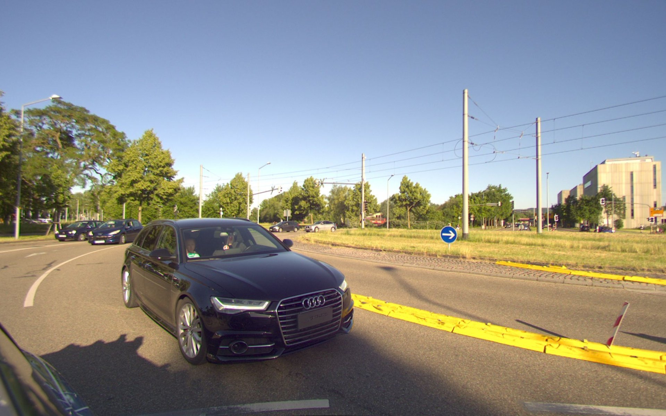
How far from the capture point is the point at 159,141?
40.4m

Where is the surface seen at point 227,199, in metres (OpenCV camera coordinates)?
(-17.77, -1.34, 61.08)

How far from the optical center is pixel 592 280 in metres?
7.64

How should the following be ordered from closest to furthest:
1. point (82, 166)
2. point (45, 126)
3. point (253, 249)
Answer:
point (253, 249) → point (45, 126) → point (82, 166)

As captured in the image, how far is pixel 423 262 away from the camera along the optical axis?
35.9 feet

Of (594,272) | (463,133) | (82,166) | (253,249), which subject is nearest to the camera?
(253,249)

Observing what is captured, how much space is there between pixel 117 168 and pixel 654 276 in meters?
42.4

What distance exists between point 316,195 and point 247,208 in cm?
1273

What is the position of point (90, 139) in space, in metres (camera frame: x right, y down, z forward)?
(-30.54, -8.48, 44.56)

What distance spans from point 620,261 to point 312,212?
176ft

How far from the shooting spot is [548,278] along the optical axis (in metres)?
7.97

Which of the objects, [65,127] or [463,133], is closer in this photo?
[463,133]

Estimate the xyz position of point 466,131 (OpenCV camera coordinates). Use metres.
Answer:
(8.06, -4.25, 20.14)

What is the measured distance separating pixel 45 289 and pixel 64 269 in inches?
165

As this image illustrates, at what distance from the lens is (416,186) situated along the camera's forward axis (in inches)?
2712

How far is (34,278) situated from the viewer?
9450mm

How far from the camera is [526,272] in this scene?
8.74 meters

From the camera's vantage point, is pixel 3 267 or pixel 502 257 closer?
pixel 502 257

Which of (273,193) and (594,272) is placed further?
(273,193)

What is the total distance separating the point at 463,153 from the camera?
65.9 ft

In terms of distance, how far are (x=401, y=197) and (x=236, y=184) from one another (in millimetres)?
30983

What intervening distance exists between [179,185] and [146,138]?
6234 mm

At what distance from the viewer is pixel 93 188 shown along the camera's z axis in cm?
4230
